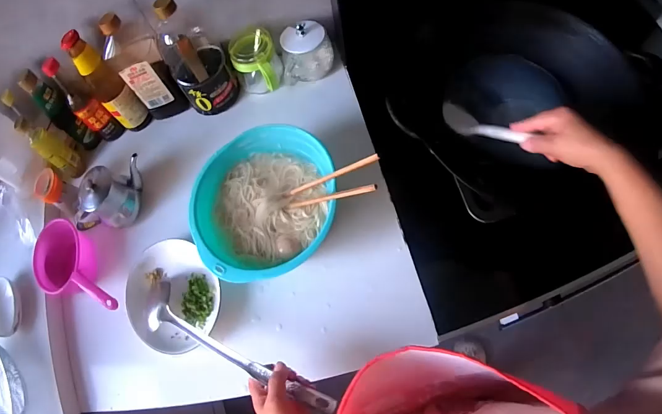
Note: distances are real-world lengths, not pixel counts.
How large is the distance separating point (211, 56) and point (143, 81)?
0.135 m

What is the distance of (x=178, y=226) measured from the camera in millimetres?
629

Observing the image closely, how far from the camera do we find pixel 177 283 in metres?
0.584

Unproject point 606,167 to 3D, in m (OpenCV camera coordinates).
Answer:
(0.303, -0.043, 0.339)

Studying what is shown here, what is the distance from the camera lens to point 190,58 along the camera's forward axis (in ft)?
1.784

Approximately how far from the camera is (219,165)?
57.5 centimetres

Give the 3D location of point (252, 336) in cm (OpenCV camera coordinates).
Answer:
(-12.4, 19.8, 55.4)

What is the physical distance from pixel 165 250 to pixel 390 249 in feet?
1.225

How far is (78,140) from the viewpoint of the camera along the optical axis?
0.672 m

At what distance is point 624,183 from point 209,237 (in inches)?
21.11

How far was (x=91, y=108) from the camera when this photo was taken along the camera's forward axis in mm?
616

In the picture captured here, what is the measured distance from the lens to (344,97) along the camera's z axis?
670 millimetres

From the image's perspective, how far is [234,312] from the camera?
57.5 centimetres

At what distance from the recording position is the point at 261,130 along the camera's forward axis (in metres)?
0.580

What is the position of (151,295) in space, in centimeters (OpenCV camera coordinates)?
(-29.2, 14.3, 55.6)
